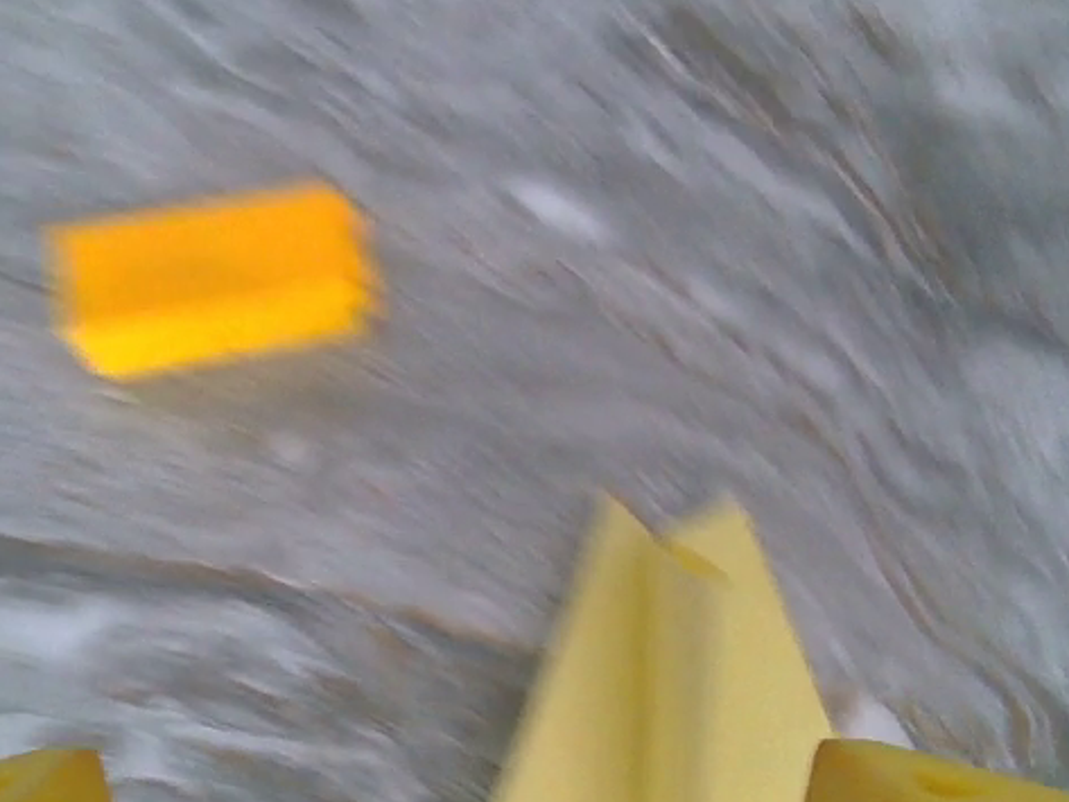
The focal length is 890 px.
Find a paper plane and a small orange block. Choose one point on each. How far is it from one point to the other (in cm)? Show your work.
Paper plane: at (667, 755), depth ≈ 22.9 cm
Small orange block: at (209, 276), depth ≈ 23.6 cm
Offset in the image plane ≈ 17.4 cm
Depth offset = 23.6 − 22.9 = 0.7 cm
Straight-line distance = √(offset in the image plane² + depth offset²) = √(17.4² + 0.7²) = 17.4 cm
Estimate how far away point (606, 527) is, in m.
0.253
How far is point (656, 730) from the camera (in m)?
0.232
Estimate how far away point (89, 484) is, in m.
0.251
